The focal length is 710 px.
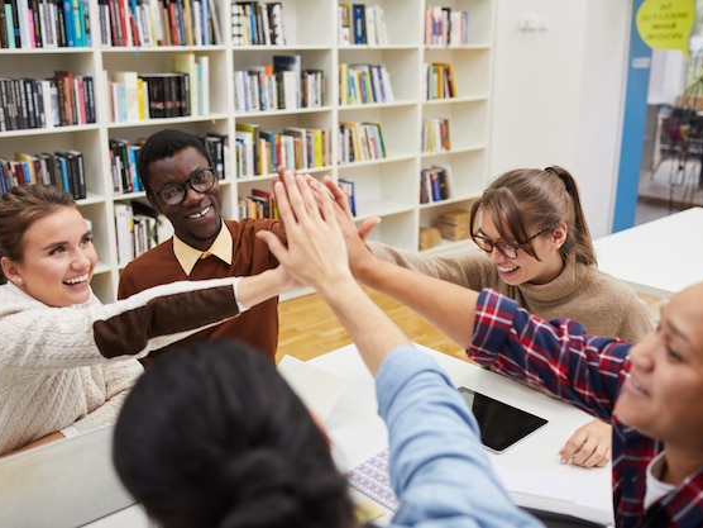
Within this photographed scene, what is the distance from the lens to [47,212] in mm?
1592

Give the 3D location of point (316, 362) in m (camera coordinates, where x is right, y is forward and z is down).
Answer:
(-0.10, 1.99, 0.27)

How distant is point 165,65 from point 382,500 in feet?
11.1

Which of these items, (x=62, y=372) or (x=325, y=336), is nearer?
(x=62, y=372)

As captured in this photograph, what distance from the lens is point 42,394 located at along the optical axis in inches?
60.1

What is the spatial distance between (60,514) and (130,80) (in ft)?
9.56

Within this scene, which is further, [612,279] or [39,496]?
[612,279]

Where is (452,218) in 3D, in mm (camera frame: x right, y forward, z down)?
(779, 5535, -353)

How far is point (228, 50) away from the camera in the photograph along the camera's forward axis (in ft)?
13.0

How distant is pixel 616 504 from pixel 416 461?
52 cm

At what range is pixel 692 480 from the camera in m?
0.95

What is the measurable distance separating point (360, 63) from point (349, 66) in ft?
0.58

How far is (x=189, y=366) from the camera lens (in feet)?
2.17

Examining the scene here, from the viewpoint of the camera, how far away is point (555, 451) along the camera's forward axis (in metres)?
1.52

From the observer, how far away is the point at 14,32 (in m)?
3.34

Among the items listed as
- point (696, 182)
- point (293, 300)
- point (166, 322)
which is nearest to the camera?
point (166, 322)

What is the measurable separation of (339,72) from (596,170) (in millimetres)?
2131

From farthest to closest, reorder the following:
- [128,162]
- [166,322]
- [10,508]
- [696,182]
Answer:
[696,182]
[128,162]
[166,322]
[10,508]

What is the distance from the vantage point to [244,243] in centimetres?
210

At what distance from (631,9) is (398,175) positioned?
2.01 meters

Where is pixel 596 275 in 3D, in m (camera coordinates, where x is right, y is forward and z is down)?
(0.69, 2.02, 0.03)

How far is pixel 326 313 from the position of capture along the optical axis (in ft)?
14.5
